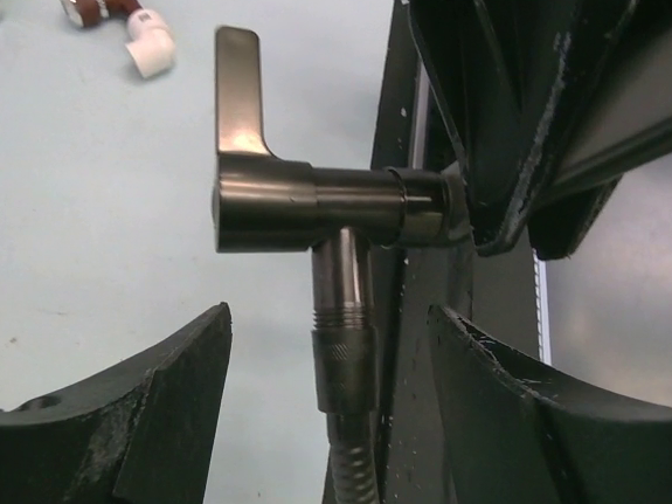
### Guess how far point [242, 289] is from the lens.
Approximately 14.7 inches

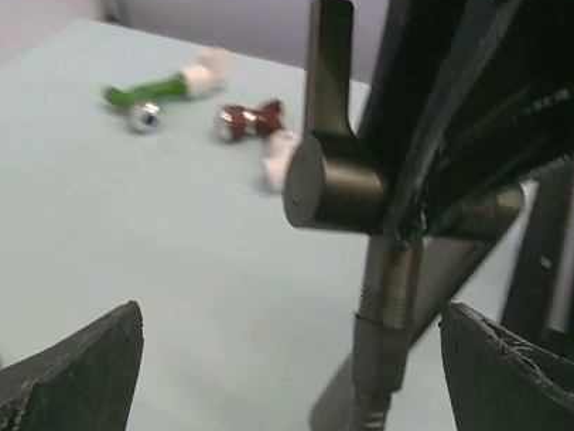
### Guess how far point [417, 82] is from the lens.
Approximately 7.5 inches

